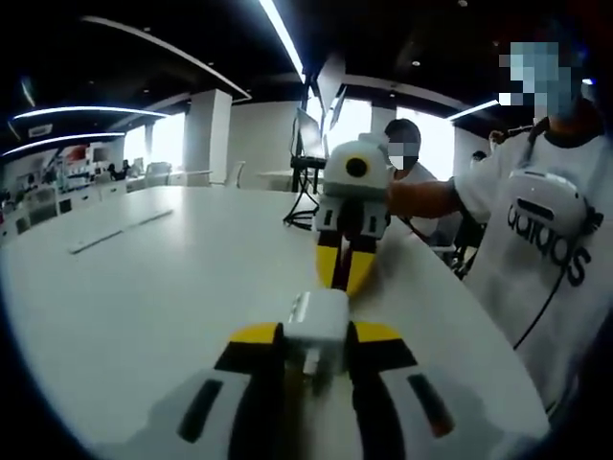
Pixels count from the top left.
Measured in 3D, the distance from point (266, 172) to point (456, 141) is 539 cm.
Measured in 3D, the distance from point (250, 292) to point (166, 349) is 10 cm.
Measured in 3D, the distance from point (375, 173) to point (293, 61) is 323 cm.
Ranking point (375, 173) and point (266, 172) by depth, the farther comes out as point (266, 172).
